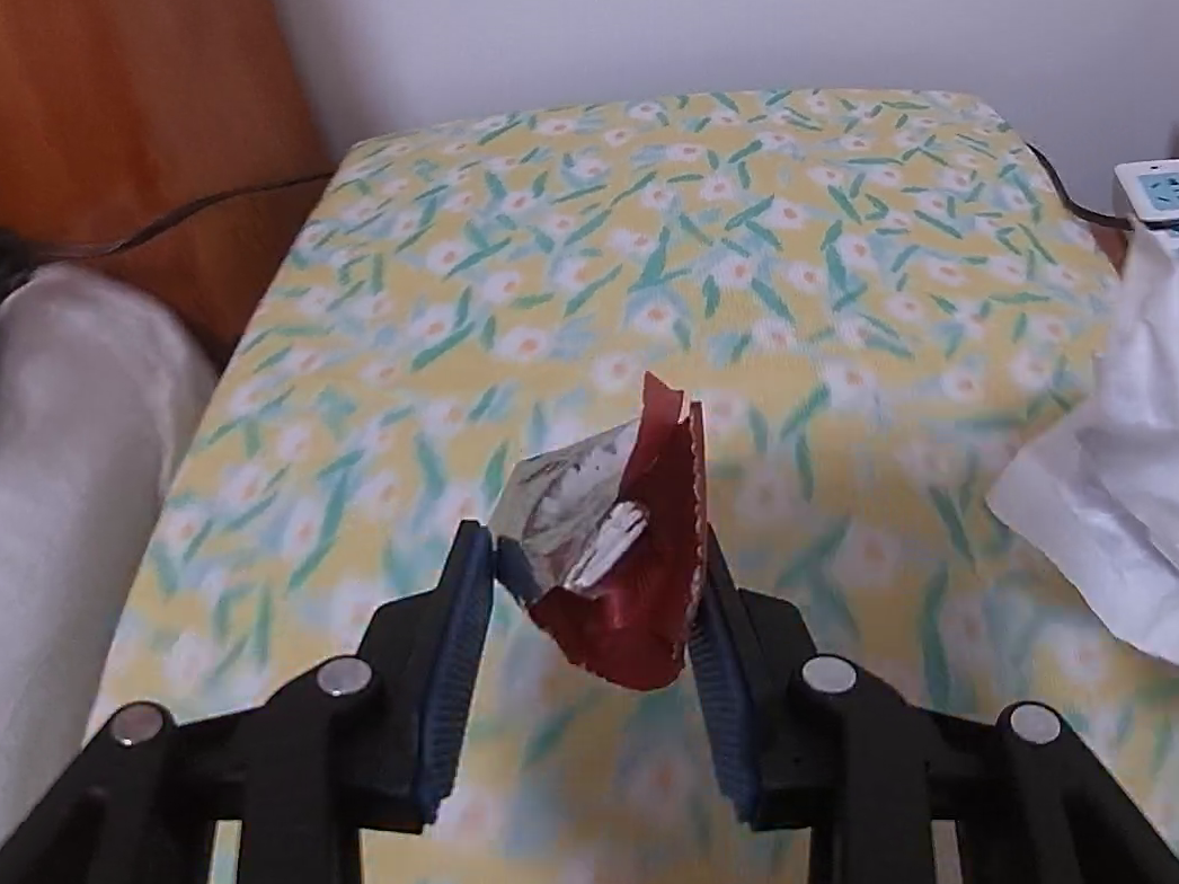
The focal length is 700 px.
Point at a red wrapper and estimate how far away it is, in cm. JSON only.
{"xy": [628, 634], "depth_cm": 9.8}
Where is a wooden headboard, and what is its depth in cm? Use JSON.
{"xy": [52, 49], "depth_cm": 21.0}
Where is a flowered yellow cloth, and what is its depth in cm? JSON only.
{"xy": [866, 277], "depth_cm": 25.6}
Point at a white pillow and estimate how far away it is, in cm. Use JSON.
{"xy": [77, 430], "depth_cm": 22.3}
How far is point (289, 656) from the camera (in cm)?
17.9
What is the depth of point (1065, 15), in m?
0.324
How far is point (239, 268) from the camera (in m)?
0.314
